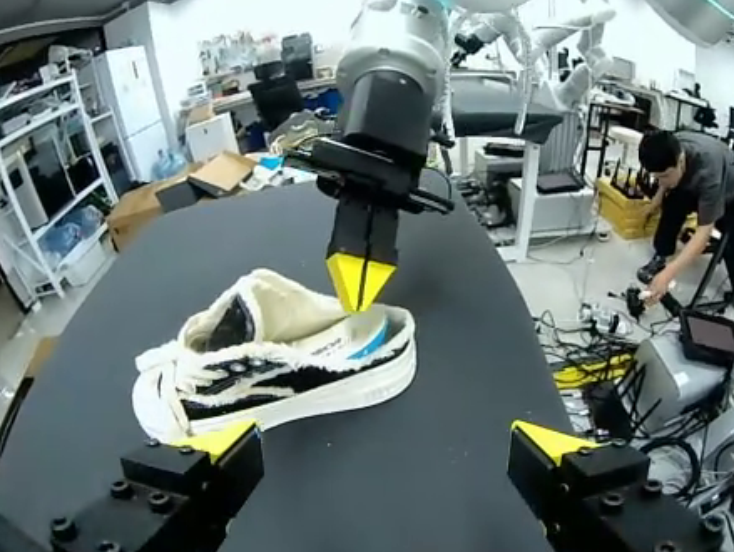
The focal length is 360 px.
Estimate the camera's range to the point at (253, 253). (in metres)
0.503 metres.

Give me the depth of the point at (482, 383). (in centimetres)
27.5 centimetres.

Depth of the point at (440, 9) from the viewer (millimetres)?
257 millimetres.

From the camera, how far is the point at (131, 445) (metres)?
0.257 metres.

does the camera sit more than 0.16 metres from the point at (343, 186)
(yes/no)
Yes.

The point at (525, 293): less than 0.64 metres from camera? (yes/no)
No.

